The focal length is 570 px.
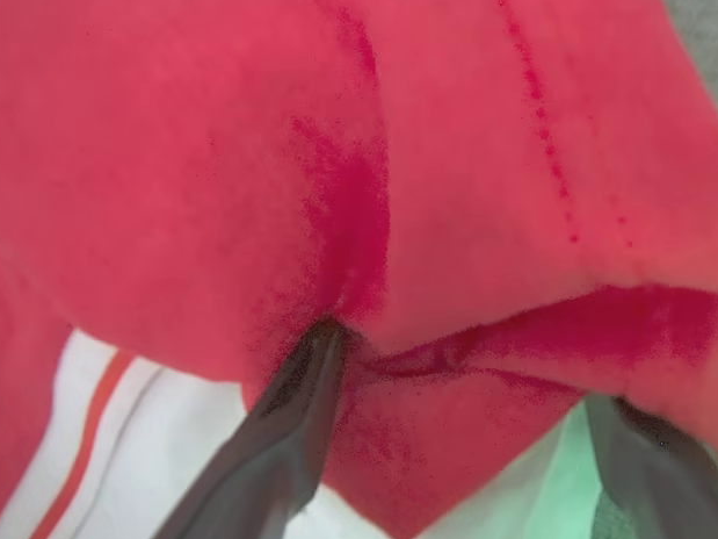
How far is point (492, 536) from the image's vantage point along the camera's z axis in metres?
0.102

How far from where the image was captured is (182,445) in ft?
0.404

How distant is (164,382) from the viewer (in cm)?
12.4

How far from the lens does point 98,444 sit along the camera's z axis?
135mm

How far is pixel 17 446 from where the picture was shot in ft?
0.470

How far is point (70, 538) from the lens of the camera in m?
0.144

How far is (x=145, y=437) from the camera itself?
0.422 feet
